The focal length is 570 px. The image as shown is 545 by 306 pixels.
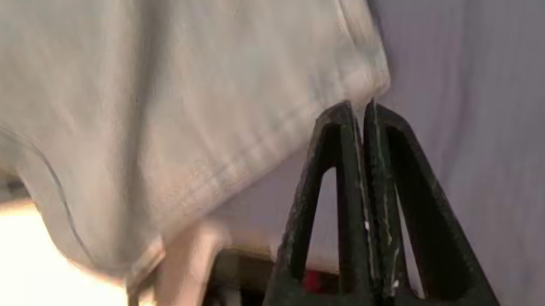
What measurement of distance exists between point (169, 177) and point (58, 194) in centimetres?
9.4

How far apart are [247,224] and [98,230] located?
0.105 m

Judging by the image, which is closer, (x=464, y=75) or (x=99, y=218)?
(x=464, y=75)

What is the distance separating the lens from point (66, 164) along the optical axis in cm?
37.5

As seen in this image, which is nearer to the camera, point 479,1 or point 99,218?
point 479,1

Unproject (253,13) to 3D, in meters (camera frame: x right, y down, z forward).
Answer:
(-0.009, -0.072, 0.290)

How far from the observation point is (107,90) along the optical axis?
33.3cm

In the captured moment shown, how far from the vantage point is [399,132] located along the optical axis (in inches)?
4.51

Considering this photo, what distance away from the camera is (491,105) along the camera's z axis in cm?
26.6

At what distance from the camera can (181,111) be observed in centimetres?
32.0

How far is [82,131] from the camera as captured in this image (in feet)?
1.188

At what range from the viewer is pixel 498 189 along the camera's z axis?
0.907 feet

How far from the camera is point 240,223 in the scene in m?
0.333

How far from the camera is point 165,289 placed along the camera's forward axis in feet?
2.840

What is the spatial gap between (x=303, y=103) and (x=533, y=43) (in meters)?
0.113

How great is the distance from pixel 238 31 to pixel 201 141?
65 mm

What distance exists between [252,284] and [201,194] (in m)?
0.477

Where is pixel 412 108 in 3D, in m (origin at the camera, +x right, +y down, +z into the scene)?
(0.071, -0.023, 0.278)

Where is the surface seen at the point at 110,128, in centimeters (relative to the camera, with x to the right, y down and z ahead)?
(-9.4, -1.5, 34.1)

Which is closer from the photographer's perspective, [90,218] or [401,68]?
[401,68]
